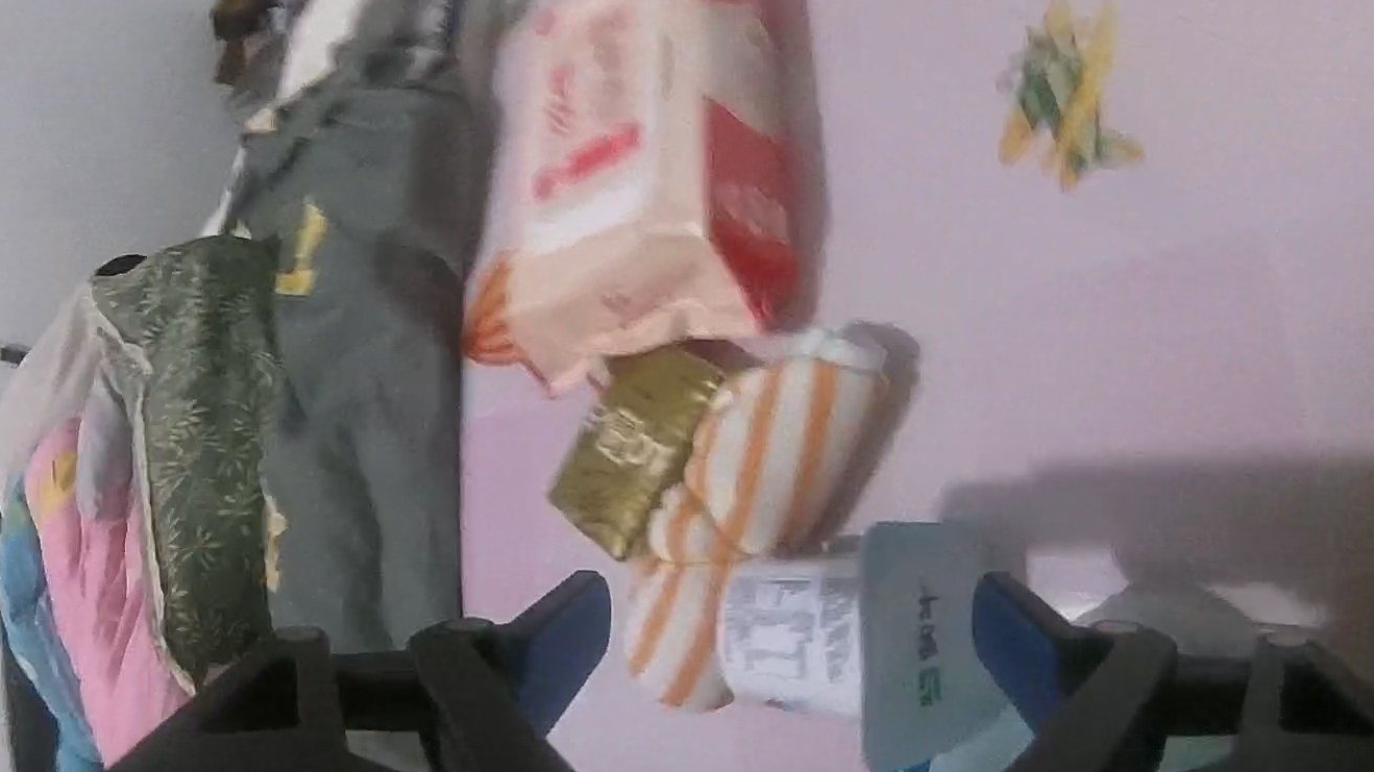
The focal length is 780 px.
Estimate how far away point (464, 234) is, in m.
0.360
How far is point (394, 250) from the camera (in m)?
0.344
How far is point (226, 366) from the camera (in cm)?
49.5
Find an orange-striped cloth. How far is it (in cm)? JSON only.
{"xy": [779, 439], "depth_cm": 22.1}
